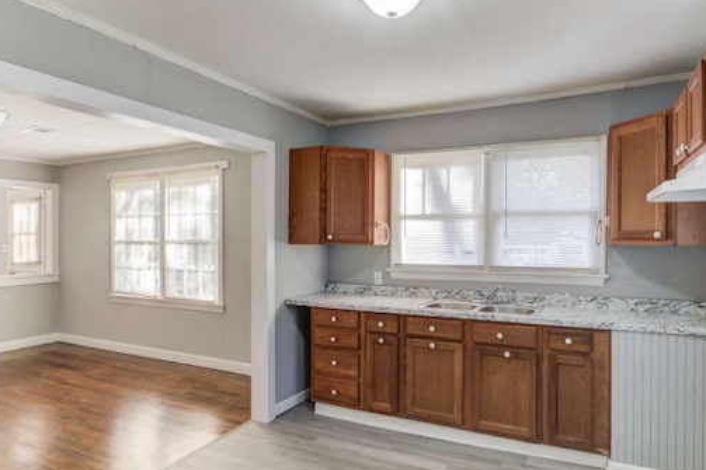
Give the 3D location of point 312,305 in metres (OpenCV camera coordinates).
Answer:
(-0.34, 0.59, 3.75)

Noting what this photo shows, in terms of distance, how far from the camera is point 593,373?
9.28 feet

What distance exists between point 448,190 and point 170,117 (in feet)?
7.57

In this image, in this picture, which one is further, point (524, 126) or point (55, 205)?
point (55, 205)

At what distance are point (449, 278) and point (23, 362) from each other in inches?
203

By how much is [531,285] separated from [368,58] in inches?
85.4

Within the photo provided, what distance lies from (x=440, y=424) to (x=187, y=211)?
12.3ft

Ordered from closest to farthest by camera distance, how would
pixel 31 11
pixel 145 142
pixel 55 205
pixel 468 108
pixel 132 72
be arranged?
pixel 31 11
pixel 132 72
pixel 468 108
pixel 145 142
pixel 55 205

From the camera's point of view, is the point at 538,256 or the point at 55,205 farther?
the point at 55,205

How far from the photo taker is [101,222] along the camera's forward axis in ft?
20.2

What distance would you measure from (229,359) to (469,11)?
4287 mm

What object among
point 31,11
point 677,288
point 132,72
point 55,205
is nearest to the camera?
point 31,11

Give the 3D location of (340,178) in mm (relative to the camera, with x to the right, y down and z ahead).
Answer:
(-107, -485, 3889)

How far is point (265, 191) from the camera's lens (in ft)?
12.1

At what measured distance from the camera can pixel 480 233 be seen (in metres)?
3.80

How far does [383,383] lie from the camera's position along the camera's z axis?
3494mm

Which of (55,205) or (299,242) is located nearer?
(299,242)

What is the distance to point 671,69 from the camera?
2.96 meters

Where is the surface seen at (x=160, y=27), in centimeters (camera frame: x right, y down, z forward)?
(-104, -112, 246)

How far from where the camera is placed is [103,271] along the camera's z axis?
240 inches

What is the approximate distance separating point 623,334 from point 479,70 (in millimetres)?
1949

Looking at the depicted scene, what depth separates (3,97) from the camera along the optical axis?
3.60 metres

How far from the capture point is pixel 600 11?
2232 millimetres
